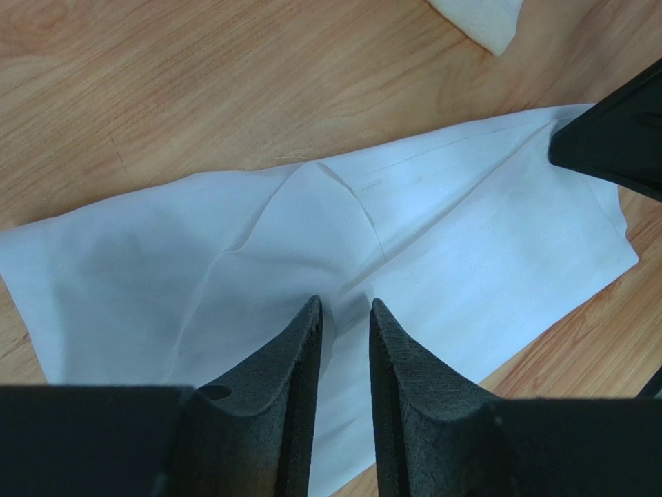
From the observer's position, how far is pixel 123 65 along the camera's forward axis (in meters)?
0.130

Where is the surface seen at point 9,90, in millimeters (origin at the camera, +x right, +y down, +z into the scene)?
(-85, -42, 122)

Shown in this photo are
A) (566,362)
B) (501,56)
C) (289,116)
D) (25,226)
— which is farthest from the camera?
(566,362)

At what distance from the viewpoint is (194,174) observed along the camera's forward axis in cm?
13.6

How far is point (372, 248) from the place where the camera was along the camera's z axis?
0.155 metres

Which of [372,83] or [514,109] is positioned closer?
[372,83]

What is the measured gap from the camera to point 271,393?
2.95 inches

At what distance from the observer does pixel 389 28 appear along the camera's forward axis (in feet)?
0.509

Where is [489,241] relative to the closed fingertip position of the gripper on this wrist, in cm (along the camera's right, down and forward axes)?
(5.6, -2.3, 2.2)

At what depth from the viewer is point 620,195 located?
199 millimetres

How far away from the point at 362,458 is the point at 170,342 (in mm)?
82

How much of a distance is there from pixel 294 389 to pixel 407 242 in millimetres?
92

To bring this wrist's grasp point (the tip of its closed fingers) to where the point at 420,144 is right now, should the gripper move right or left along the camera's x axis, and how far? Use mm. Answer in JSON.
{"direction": "right", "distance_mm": 27}

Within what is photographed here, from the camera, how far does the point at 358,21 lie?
0.151 metres

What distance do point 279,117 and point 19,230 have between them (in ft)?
0.261

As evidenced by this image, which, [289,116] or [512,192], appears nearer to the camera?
[289,116]

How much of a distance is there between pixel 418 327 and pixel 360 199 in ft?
0.171

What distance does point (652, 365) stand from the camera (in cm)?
21.7

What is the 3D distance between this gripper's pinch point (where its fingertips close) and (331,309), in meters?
0.005

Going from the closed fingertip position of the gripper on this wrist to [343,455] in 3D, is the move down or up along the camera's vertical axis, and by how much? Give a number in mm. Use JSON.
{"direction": "down", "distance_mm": 54}

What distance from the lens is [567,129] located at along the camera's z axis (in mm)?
167

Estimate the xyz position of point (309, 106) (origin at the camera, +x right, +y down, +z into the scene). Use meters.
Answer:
(-0.007, -0.047, 0.148)

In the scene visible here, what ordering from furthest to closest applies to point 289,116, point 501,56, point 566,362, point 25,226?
point 566,362, point 501,56, point 289,116, point 25,226

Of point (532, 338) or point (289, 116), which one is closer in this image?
point (289, 116)

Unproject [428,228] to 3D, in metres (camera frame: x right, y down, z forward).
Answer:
(0.036, -0.007, 0.162)

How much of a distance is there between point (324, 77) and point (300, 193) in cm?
4.0

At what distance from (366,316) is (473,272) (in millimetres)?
47
